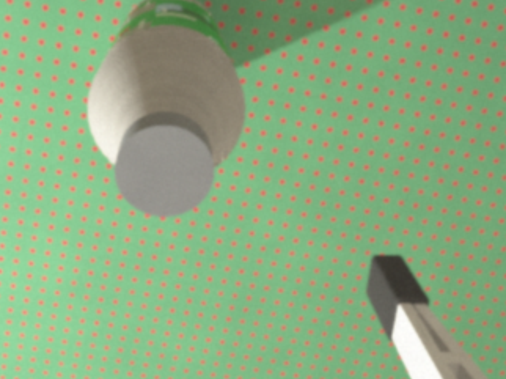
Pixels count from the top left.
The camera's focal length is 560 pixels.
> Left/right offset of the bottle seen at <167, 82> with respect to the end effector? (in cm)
left by 0.3 cm
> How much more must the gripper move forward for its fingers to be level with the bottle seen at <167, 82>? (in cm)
7.7 cm
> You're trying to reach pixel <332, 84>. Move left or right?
right
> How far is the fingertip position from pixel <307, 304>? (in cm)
31.4 cm
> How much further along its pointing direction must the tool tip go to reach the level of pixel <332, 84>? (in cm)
23.2 cm
